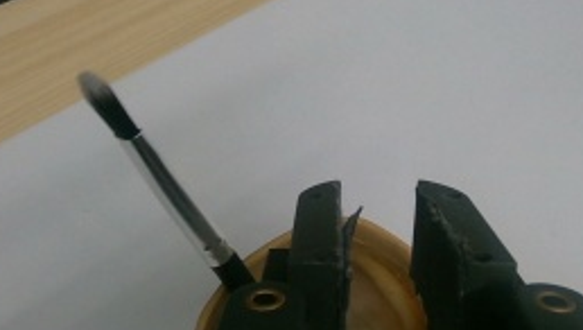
measured depth of the cup at column 378, row 317 - 15 centimeters
the spot at pixel column 529, row 279 distance from viewpoint - 23 centimeters
camera-to-spot at pixel column 396, row 39 distance - 29 centimeters
3D dist the spot at pixel column 143, row 285 to the cup at column 378, row 317 - 11 centimeters
the spot at pixel column 62, row 102 camera distance - 27 centimeters
